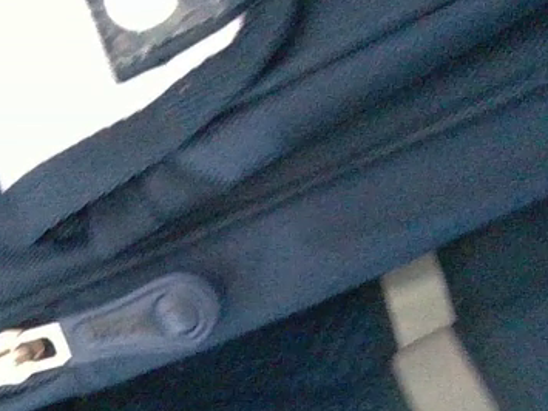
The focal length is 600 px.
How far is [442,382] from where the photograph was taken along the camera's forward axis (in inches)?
3.53

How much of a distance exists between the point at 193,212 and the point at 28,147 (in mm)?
31

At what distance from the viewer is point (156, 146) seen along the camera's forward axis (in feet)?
0.307

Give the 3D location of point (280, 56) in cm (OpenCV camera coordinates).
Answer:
(0.1, -2.2, 9.2)

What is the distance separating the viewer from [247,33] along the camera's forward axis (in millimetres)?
93

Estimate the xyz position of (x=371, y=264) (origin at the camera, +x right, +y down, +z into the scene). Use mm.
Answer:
(15, 9, 94)

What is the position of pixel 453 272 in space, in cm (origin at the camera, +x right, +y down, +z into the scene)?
(2.7, 1.1, 9.7)

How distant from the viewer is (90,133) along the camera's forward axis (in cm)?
9.7

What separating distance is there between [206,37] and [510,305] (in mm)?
60

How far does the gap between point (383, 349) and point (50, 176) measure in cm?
6.1

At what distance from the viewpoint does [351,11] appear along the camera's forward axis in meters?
0.091

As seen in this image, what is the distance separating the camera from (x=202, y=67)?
9.4cm

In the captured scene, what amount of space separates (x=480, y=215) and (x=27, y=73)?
76 mm

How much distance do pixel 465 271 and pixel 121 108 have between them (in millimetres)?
60

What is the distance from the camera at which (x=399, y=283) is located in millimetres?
99

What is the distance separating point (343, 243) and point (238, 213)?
1.7 cm

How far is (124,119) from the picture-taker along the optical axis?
9.6 centimetres

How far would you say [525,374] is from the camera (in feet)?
0.287
